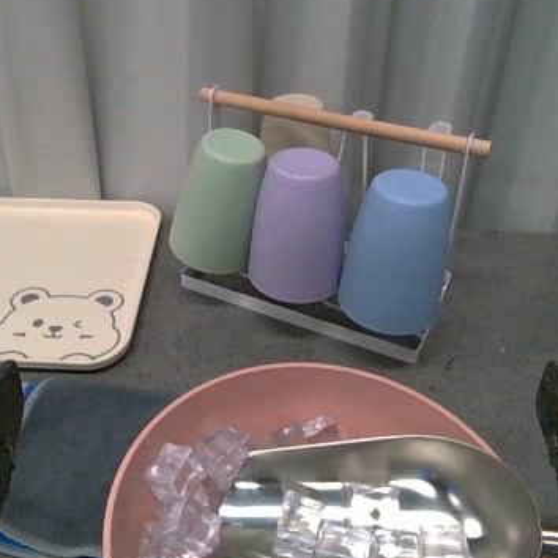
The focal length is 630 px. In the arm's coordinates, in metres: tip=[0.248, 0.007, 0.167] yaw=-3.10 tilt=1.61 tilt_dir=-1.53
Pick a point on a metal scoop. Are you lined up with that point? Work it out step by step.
Metal scoop: pixel (339, 513)
Where the gripper would land if lowered vertically: below the picture
Gap right in the picture: about 0.047 m
Gap up in the picture: about 0.125 m
Picture right, in the arm's axes = (cos(yaw), sin(yaw)) = (cos(-3.10), sin(-3.10)) = (-0.999, -0.042)
Picture up, in the arm's axes = (-sin(yaw), cos(yaw)) = (0.042, -0.999)
Move = gap right * picture right + gap up * picture up = 0.047 * (-0.999, -0.042) + 0.125 * (0.042, -0.999) = (-0.042, -0.127) m
Target = tip + move = (0.248, 0.007) + (-0.042, -0.127) = (0.206, -0.120) m
Length of the move = sqrt((-0.042)^2 + (-0.127)^2) = 0.134 m
Lined up (within 0.02 m)? 0.134 >= 0.02, so no
